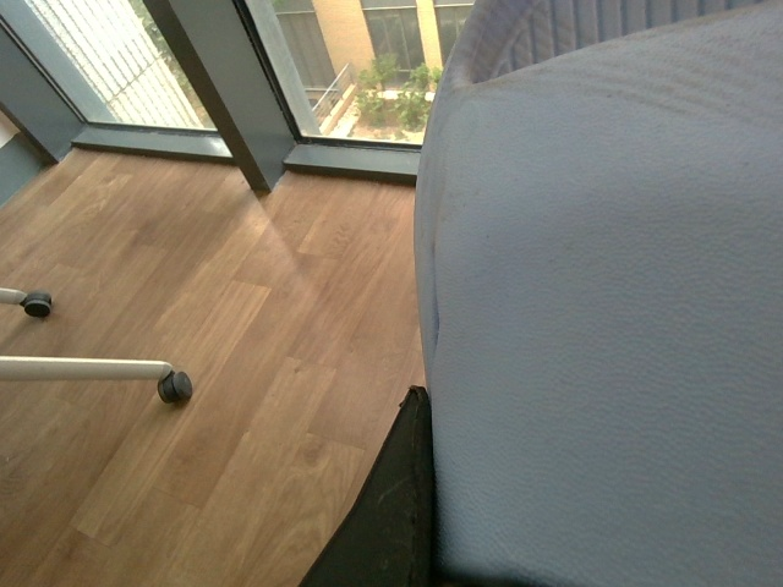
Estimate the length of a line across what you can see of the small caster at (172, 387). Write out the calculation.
Physical size ~ 5.4 cm
Edges: (158, 387), (191, 387)
Apparent size = 191 - 158 = 33 px
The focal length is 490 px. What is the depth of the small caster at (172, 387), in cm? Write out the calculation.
Distance from the camera = focal length * physical size / apparent size = 490 * 5.4 / 33 = 80.2 cm
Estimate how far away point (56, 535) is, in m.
0.77
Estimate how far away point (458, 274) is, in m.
0.08
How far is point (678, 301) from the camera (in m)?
0.06
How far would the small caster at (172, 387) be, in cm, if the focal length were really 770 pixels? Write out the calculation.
Distance from the camera = focal length * physical size / apparent size = 770 * 5.4 / 33 = 126.0 cm
